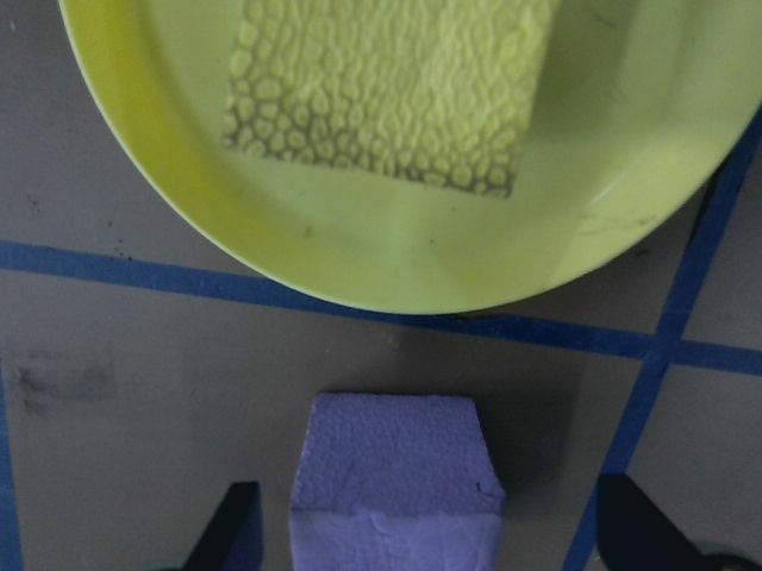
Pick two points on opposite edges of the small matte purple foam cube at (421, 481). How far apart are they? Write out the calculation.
Actual span ≈ 5.9 cm
Opposite edges: (294, 481), (498, 481)
Span in pixels = 498 − 294 = 204 px
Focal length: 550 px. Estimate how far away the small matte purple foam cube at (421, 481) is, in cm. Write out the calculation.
Distance = focal length × actual span / span in pixels = 550 × 5.9 / 204 = 15.9 cm
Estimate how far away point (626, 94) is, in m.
0.160
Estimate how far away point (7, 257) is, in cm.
18.2
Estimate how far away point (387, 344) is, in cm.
19.4
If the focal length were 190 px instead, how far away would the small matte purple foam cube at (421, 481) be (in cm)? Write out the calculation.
Distance = focal length × actual span / span in pixels = 190 × 5.9 / 204 = 5.5 cm
